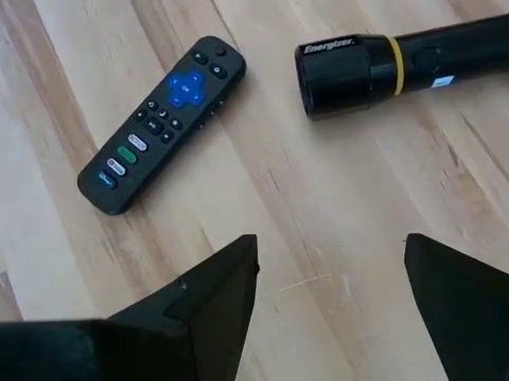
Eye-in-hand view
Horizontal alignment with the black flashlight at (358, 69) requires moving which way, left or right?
right
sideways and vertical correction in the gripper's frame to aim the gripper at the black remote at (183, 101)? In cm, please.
9 to the left, 3 up
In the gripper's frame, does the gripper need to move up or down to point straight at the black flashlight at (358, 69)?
up
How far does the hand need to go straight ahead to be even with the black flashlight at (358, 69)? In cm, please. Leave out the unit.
12
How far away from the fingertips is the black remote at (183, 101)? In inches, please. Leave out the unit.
7
